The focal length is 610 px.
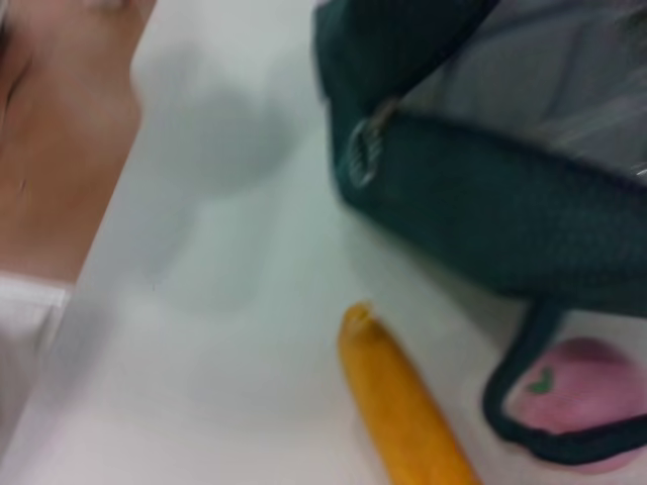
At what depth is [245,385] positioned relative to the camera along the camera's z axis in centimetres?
33.2

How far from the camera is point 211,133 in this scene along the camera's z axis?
390 millimetres

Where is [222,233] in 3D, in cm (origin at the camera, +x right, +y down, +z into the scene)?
(-6.4, -0.6, 36.5)

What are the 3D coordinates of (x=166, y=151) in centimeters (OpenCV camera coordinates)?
(-10.3, -5.9, 38.6)

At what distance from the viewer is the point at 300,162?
38.3cm

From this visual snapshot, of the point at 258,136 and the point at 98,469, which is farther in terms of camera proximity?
the point at 258,136

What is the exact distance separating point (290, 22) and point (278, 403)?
0.845 feet

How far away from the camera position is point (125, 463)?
31.8 cm

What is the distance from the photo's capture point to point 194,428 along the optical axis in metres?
0.324

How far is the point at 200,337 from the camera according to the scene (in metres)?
0.342

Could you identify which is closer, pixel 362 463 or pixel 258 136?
pixel 362 463

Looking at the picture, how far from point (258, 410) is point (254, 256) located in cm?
8.8

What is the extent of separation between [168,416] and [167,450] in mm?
17

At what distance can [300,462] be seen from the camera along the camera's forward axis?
31.8 centimetres

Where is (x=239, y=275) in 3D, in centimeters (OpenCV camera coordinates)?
(-5.3, 1.8, 35.5)

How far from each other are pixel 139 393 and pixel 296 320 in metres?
0.093

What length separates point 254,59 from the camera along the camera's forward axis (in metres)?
0.413

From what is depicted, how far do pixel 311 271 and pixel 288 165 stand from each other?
0.072 m

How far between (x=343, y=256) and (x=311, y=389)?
79 mm

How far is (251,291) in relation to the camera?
0.352 m
